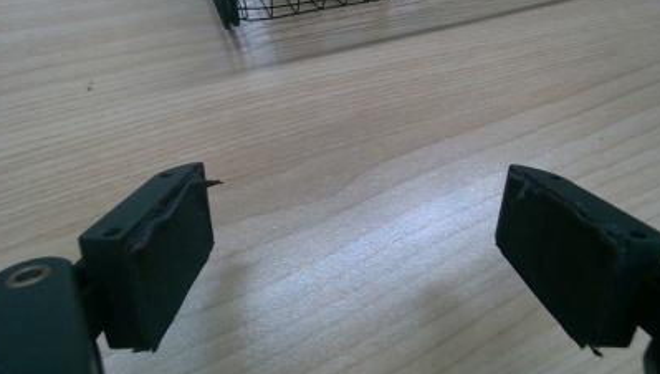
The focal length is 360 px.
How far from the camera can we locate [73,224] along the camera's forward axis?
0.124 metres

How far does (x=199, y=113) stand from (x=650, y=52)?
23.4 cm

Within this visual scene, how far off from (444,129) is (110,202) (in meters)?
0.134

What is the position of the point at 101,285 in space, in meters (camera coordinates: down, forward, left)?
(0.017, 0.062, 0.040)

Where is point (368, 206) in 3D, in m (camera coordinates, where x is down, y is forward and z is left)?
(0.007, 0.134, -0.014)

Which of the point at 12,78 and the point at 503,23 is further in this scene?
the point at 503,23

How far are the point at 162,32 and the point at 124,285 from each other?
0.155 meters

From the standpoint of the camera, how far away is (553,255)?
0.076 meters

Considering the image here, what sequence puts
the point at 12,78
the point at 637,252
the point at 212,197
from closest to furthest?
1. the point at 637,252
2. the point at 212,197
3. the point at 12,78

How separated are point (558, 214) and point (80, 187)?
0.492 feet

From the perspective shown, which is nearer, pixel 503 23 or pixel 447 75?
pixel 447 75

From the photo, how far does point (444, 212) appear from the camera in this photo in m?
0.134

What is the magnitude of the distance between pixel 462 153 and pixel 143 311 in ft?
0.420

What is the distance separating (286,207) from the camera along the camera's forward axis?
0.132 meters

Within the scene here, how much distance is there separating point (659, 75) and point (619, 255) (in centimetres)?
18.2

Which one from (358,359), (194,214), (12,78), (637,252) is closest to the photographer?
(637,252)

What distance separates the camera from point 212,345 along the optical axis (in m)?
0.107

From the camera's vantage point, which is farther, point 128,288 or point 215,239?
point 215,239

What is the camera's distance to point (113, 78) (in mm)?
159

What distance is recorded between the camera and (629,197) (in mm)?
142

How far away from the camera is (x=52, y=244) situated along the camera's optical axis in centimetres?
12.0

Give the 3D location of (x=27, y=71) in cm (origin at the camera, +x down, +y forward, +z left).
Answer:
(-5.1, 15.8, 13.3)

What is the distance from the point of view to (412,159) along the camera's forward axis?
146mm
